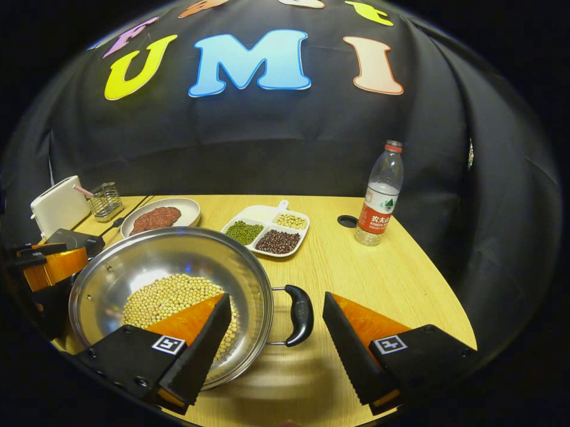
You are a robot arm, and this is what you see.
Q: What's the depth of point (190,302) in this frame? A rough figure will do.
A: 21 centimetres.
Q: What's the depth of the pot at (152,255) in this frame? A rough figure will do.
A: 25 centimetres.
Q: What's the depth of point (170,96) in this frame? A rough figure will do.
A: 41 centimetres.
Q: What's the depth of point (355,261) in this frame? A rough figure will do.
A: 32 centimetres.
Q: What's the depth of point (298,169) in this frame? A rough figure will do.
A: 56 centimetres.
Q: What's the depth of point (335,222) in this frame? A rough figure will do.
A: 45 centimetres.
Q: If I'm looking through this camera, how far away is point (208,178)? A rough figure will do.
A: 57 centimetres.
